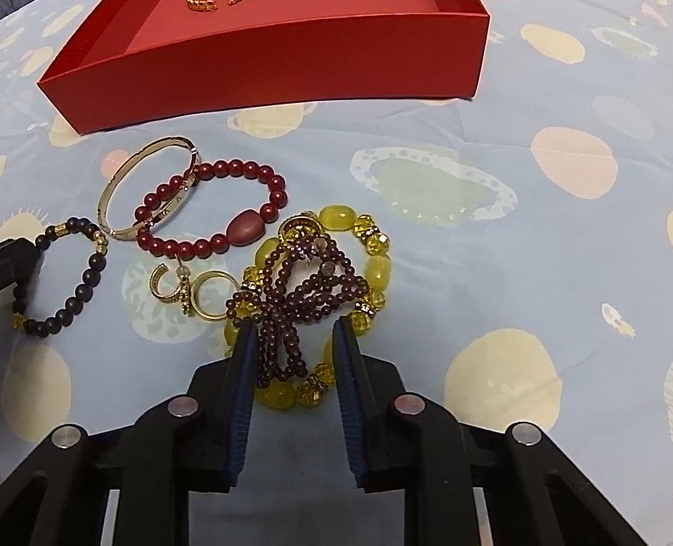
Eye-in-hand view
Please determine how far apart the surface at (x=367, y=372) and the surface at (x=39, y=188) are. 22.3 cm
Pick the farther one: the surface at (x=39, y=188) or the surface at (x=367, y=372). The surface at (x=39, y=188)
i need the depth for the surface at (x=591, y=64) 18.6 cm
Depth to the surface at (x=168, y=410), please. 7.4 cm
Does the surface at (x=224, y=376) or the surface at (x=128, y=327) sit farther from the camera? The surface at (x=128, y=327)
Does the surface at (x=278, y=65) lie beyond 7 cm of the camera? Yes
